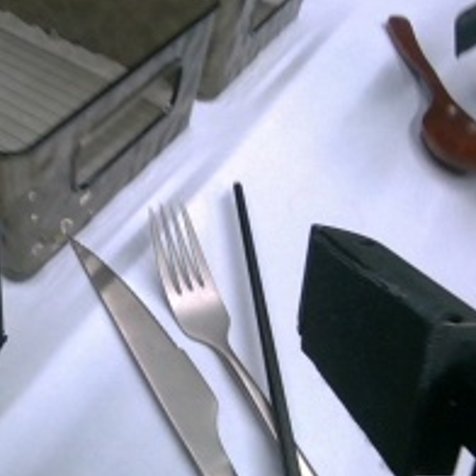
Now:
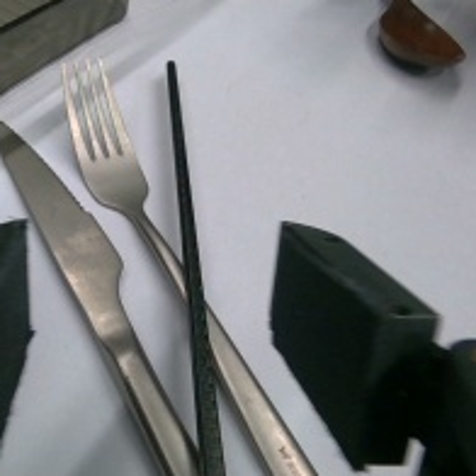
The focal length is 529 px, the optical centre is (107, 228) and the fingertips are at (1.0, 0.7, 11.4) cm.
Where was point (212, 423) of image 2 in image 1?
out of view
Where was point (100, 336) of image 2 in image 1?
out of view
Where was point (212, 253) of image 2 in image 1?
[293, 385]
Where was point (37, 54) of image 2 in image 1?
[118, 181]
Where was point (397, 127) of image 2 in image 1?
[446, 235]
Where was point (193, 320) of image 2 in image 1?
[285, 458]
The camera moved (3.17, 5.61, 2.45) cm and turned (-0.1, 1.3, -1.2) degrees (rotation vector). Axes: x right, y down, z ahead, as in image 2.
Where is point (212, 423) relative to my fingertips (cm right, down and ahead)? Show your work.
Same point in image 1: out of view, so can't triangulate
Estimated depth ≈ 14.5 cm
Right of the camera = (x - centre x) * depth / focal length = (212 - 107) * 14.5 / 529 = 2.9 cm
Down from the camera = (y - centre y) * depth / focal length = (423 - 228) * 14.5 / 529 = 5.3 cm
From the fingertips = (right, down, depth) - fingertips = (2.9, 5.3, 14.5) - (1.0, 0.7, 11.4) = (1.9, 4.6, 3.1) cm
Is that point where the fingertips would close? no
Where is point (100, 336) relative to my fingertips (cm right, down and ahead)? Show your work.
Same point in image 1: out of view, so can't triangulate
Estimated depth ≈ 16.2 cm
Right of the camera = (x - centre x) * depth / focal length = (100 - 107) * 16.2 / 529 = -0.2 cm
Down from the camera = (y - centre y) * depth / focal length = (336 - 228) * 16.2 / 529 = 3.3 cm
From the fingertips = (right, down, depth) - fingertips = (-0.2, 3.3, 16.2) - (1.0, 0.7, 11.4) = (-1.2, 2.6, 4.8) cm
Is that point where the fingertips would close? no
